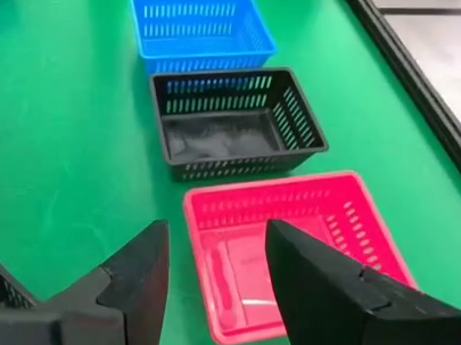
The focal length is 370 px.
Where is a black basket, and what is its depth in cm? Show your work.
Position in the image: (237, 122)
Edge pixels: (160, 128), (312, 113)
Size in the image = sqrt((312 - 160)**2 + (128 - 113)**2) = 153 px
Physical size ~ 15.2 cm
Distance = focal length * physical size / size in the image = 370 * 15.2 / 153 = 36.8 cm
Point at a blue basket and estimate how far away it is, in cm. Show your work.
Position in the image: (200, 31)
Edge pixels: (137, 34), (265, 27)
Size in the image = sqrt((265 - 137)**2 + (34 - 27)**2) = 128 px
Physical size ~ 15.4 cm
Distance = focal length * physical size / size in the image = 370 * 15.4 / 128 = 44.5 cm
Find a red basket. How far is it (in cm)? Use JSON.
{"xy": [322, 202], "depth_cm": 32.1}
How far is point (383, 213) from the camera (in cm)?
36.2
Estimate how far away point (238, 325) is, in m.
0.29
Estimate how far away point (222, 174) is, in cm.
35.3
